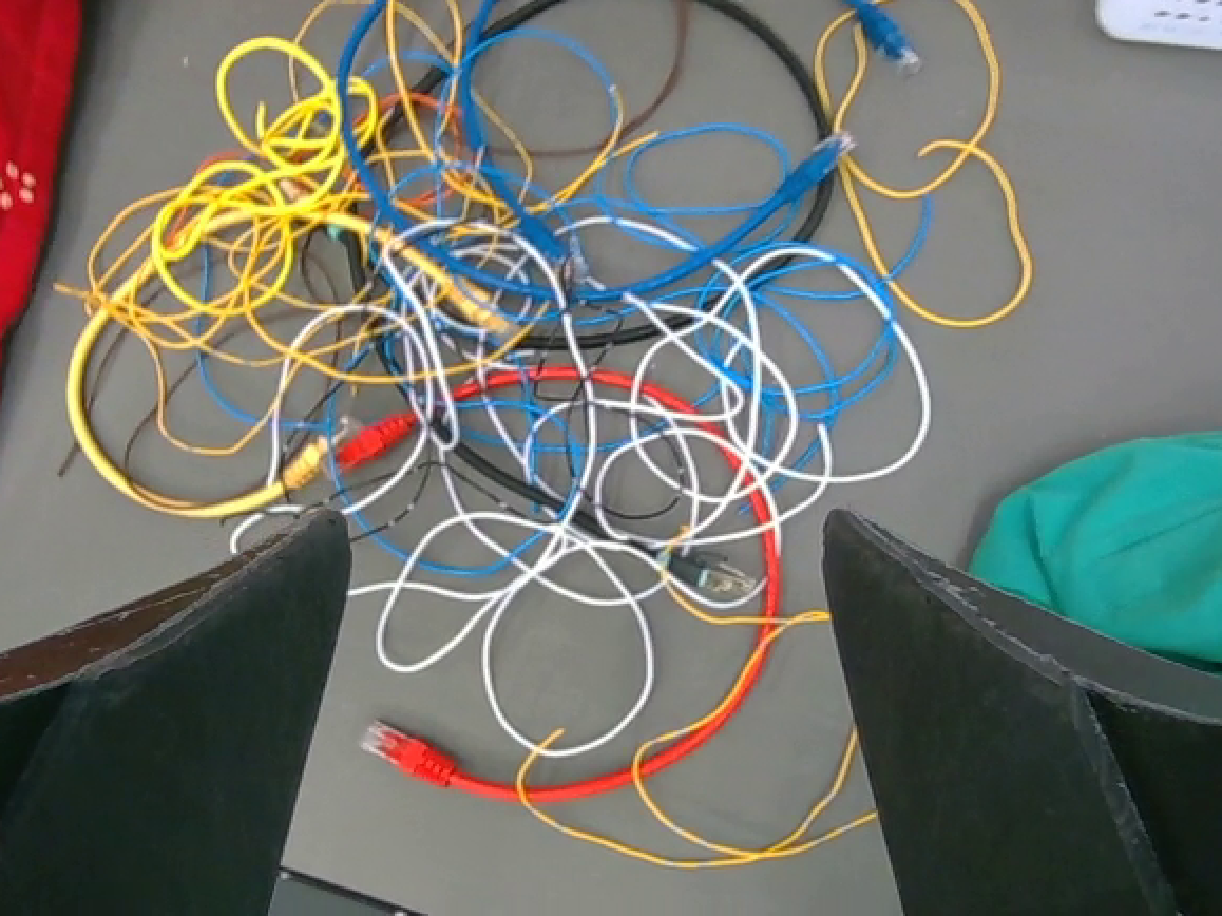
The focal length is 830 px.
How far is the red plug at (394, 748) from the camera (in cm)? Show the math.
Real size ≈ 4.2 cm
Edge pixels: (365, 733), (450, 776)
Size in pixels = √((450 - 365)² + (776 - 733)²) = 95 px
Distance from the camera = focal length · real size / size in pixels = 830 · 4.2 / 95 = 36.7 cm
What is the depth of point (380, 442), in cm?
38.5
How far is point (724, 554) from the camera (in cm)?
36.6
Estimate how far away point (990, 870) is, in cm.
8.7
